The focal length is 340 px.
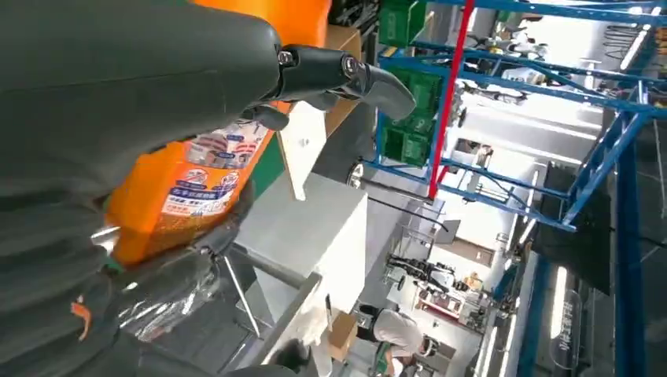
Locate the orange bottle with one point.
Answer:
(197,189)

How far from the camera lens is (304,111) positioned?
714 mm
